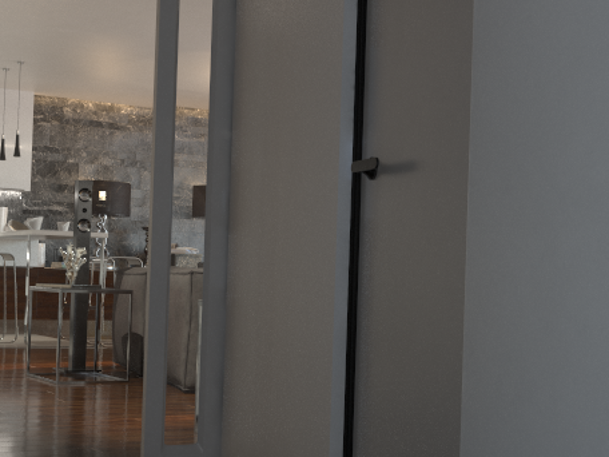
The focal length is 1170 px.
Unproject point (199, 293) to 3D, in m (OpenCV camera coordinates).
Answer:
(-0.36, 0.23, 4.12)

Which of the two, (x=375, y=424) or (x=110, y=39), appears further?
(x=110, y=39)

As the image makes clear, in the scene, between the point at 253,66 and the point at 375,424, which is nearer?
the point at 375,424

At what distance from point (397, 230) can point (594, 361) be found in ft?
4.22

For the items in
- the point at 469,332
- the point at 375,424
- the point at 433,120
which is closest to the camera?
the point at 469,332

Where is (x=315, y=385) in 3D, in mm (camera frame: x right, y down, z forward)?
(32, 432, 3223)

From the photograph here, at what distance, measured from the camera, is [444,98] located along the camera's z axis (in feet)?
8.74

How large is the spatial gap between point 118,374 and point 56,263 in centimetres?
474

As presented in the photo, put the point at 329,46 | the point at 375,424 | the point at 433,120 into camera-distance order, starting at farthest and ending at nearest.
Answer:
the point at 329,46 → the point at 375,424 → the point at 433,120

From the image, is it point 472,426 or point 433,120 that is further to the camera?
point 433,120

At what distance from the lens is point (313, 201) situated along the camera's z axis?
331cm

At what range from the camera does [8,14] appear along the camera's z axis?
869 cm

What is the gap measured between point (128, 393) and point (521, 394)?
4983 millimetres

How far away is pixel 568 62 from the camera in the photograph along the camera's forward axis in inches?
67.9

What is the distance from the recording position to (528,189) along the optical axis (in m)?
1.82

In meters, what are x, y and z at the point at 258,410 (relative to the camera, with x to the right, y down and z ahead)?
(-0.14, 0.58, 3.72)

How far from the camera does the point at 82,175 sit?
13.1 metres

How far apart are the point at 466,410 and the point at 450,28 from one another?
1.02m

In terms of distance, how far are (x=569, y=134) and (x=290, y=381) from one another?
187 centimetres

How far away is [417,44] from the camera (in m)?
2.82

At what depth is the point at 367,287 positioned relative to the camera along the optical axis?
120 inches

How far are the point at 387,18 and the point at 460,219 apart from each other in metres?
0.69

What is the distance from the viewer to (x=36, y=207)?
12.8 metres
